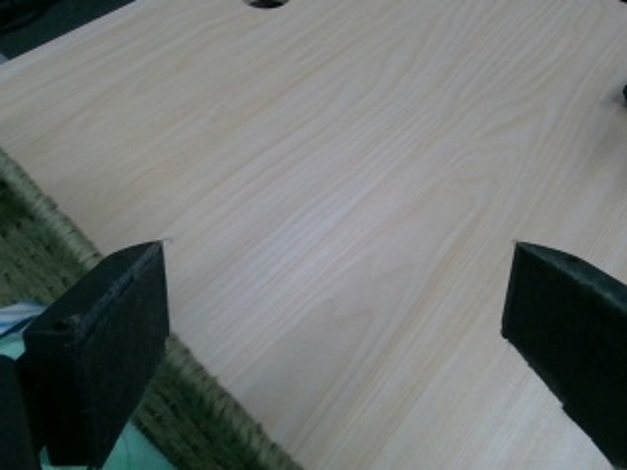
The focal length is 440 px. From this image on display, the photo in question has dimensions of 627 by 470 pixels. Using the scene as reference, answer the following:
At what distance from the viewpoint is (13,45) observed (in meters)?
1.423

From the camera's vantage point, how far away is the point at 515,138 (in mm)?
340

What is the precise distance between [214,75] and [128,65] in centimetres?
7.5

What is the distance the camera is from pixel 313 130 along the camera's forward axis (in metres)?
0.331

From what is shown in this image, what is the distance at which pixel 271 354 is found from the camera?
23.6 cm

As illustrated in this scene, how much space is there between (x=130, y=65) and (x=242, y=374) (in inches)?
10.98

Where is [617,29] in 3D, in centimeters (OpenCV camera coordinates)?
(29.6, -20.0, 43.5)

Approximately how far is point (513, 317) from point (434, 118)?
280 millimetres

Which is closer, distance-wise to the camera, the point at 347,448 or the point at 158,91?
the point at 347,448

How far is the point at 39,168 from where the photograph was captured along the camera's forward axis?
29.6 centimetres

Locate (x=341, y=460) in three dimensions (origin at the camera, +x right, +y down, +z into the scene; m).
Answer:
(0.013, 0.109, 0.210)

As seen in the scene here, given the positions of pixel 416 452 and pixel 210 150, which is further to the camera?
pixel 210 150

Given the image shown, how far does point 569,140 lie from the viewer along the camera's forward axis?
1.127 ft

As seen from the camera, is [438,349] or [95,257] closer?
[95,257]

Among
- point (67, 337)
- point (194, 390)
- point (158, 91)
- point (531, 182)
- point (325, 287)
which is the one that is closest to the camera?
point (67, 337)

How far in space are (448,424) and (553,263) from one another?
16.7 centimetres

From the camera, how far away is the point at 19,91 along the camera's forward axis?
0.337 meters

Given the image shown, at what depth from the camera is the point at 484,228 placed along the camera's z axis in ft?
0.955

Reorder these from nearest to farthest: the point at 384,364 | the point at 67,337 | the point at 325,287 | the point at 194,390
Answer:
the point at 67,337, the point at 194,390, the point at 384,364, the point at 325,287

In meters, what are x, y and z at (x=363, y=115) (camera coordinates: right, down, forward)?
(0.039, -0.093, 0.343)

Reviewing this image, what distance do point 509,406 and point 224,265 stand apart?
17.5 cm

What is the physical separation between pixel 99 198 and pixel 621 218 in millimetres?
353

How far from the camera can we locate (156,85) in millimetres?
349
